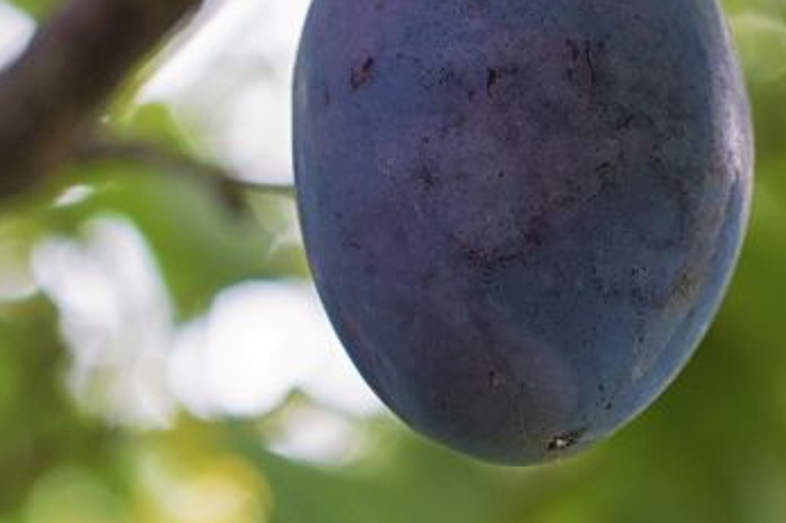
> I want to know how far the plum @ (519,152) is from the thin twig @ (177,166). I need it in centimeters.
9cm
